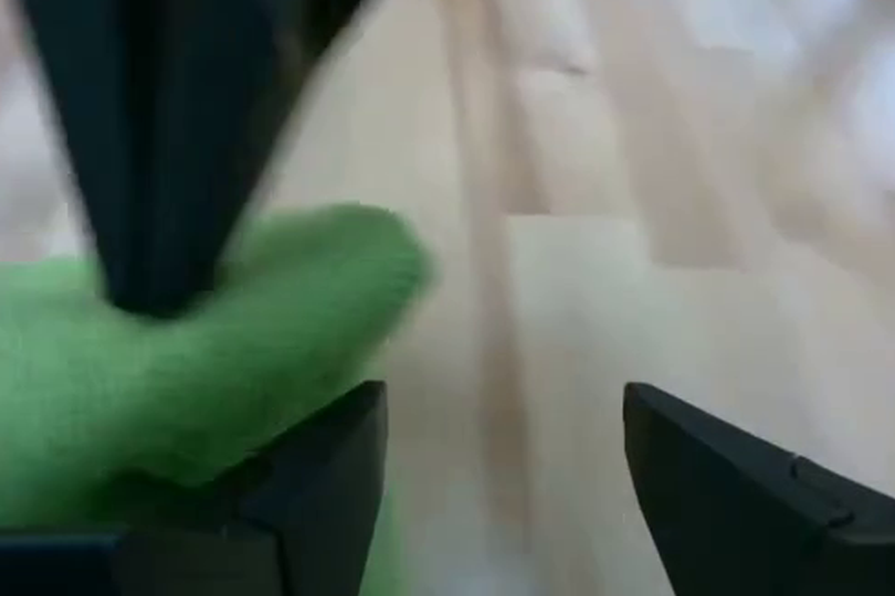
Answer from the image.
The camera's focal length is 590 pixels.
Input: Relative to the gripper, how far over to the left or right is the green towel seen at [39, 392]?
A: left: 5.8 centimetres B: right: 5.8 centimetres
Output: A
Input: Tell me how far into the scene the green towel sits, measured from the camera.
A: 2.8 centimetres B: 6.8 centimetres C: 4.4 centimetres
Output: B
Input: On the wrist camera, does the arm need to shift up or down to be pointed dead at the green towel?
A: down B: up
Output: B
